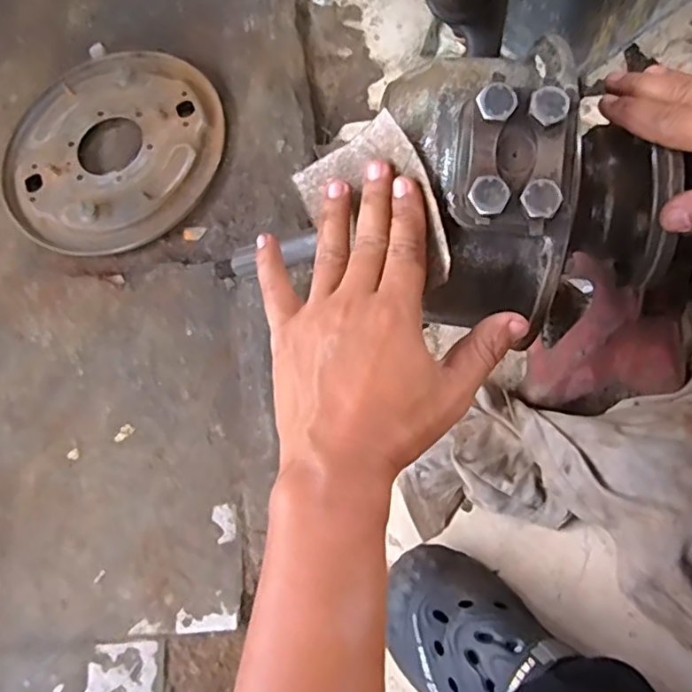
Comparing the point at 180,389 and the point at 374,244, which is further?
the point at 180,389

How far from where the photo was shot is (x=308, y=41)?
0.813m

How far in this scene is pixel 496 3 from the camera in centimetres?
41.4

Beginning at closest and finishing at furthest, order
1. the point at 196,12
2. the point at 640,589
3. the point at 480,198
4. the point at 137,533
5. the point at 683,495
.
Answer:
the point at 480,198
the point at 683,495
the point at 640,589
the point at 137,533
the point at 196,12

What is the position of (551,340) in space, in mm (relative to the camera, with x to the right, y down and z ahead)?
(229, -7, 662)

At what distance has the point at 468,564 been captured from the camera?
576 mm

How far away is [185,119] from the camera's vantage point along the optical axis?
0.772m

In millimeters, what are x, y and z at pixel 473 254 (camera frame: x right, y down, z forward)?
(72, -52, 332)

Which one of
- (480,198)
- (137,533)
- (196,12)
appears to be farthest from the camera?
(196,12)

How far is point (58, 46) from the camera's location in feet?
2.806

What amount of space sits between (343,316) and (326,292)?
2.5 cm

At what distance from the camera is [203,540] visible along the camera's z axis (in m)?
0.640

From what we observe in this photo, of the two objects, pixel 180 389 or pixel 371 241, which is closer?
pixel 371 241

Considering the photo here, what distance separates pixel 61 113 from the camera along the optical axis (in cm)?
78.7

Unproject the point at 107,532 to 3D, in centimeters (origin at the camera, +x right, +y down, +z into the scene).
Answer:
(-24.7, 19.2, 65.9)

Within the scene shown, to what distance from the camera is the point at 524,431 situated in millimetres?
596

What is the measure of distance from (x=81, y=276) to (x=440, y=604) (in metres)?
0.548

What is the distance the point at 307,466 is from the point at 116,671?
1.543 ft

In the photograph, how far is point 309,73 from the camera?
791 millimetres

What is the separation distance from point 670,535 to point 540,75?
1.294 feet

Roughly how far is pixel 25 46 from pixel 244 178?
41.6cm

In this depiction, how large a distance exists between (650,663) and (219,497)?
434 millimetres

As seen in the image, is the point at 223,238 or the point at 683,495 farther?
the point at 223,238
